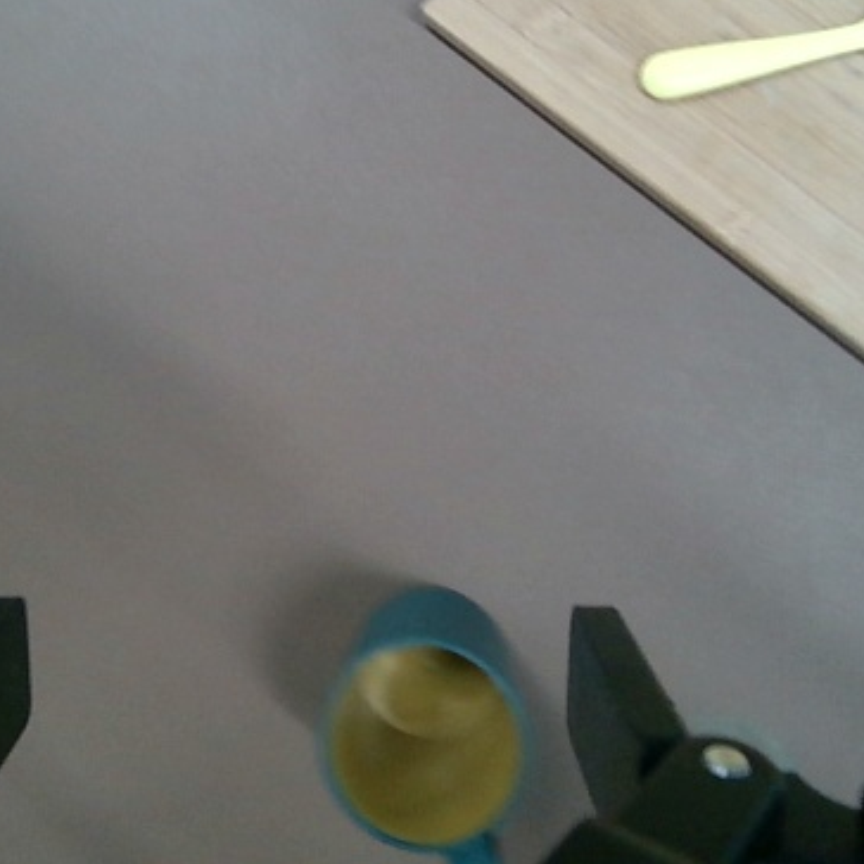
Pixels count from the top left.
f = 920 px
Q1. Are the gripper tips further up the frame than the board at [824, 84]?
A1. no

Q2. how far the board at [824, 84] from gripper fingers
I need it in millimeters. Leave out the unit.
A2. 388

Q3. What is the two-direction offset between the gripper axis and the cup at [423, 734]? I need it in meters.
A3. right 0.041; down 0.163

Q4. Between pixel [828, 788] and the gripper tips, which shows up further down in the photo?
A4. pixel [828, 788]

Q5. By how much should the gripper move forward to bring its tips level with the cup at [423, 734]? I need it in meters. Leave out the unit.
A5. 0.255

